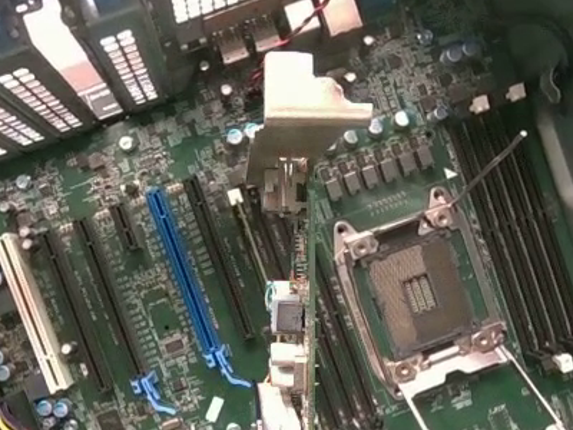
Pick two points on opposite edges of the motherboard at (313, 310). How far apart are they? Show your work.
Real span ≈ 30.5 cm
Edges: (39, 421), (559, 211)
Apparent span = √((559 - 39)² + (421 - 211)²) = 561 px
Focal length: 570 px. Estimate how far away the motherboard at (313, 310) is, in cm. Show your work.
Distance = focal length × real span / apparent span = 570 × 30.5 / 561 = 31.0 cm
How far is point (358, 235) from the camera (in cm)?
30.3
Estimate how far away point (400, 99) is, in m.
0.30
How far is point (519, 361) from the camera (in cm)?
31.2
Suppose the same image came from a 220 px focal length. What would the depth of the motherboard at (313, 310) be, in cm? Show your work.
Distance = focal length × real span / apparent span = 220 × 30.5 / 561 = 12.0 cm
